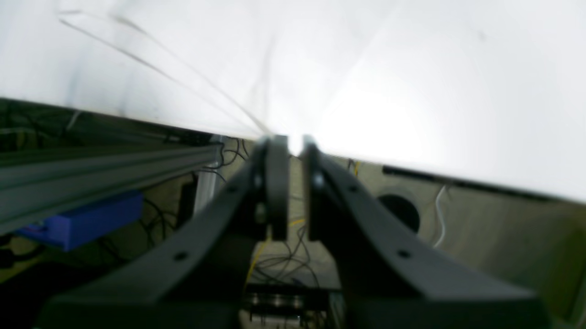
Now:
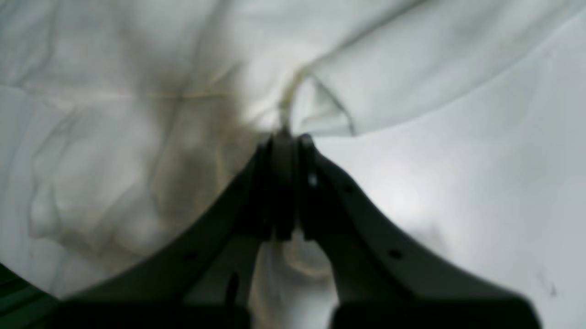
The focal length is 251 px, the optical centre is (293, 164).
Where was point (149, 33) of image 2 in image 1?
out of view
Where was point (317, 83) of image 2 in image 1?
out of view
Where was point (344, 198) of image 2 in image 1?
on the gripper
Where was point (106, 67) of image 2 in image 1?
out of view
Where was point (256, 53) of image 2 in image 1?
out of view
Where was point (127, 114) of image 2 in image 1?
out of view
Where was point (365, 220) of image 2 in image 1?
on the gripper
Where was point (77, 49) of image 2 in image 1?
out of view
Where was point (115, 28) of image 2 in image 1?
out of view
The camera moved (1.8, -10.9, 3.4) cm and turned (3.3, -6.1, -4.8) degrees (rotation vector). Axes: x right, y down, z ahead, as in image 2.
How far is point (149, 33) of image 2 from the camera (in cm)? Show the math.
Same point in image 1: out of view, so can't triangulate
Estimated depth ≈ 13.6 cm
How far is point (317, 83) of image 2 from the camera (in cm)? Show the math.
Same point in image 1: out of view, so can't triangulate
Estimated depth ≈ 12.7 cm
